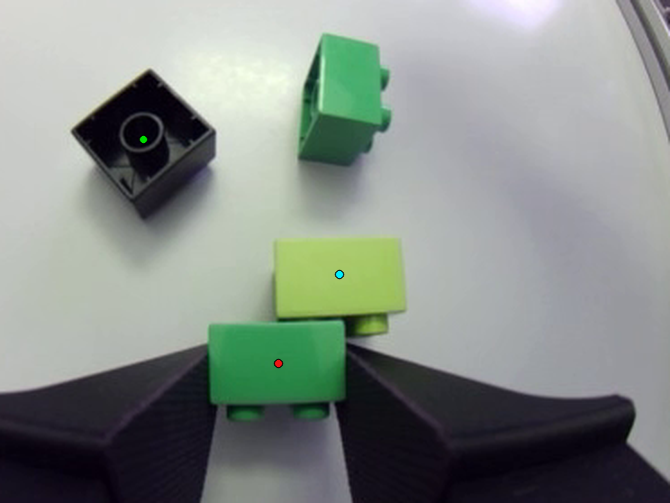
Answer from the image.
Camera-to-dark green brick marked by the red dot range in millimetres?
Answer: Roughly 89 mm.
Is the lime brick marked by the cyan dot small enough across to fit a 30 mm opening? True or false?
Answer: true
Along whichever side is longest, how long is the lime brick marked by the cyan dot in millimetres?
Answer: 31 mm, roughly.
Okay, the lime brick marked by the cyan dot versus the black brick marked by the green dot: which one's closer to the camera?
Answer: The lime brick.
